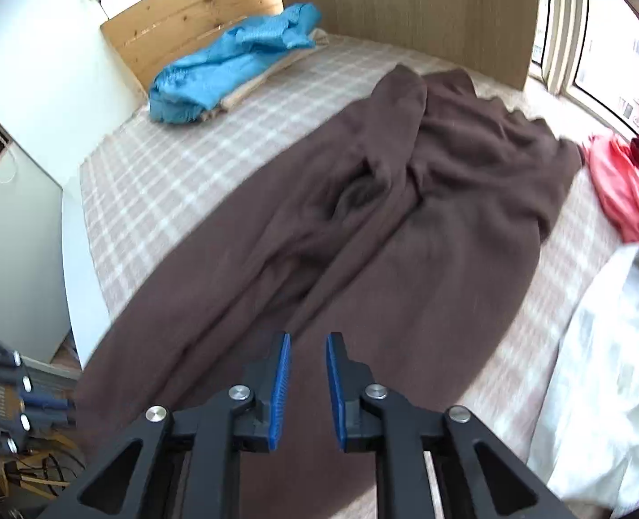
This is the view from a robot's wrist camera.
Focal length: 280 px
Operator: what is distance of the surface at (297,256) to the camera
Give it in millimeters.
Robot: About 183 mm.
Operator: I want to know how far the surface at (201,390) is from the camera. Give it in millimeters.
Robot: About 155 mm.
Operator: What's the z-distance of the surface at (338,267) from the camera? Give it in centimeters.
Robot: About 17.4 cm.
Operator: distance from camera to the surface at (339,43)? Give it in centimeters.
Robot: About 40.7 cm.
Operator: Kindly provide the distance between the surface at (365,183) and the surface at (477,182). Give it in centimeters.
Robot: About 9.4 cm.
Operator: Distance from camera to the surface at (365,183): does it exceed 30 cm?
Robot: No.
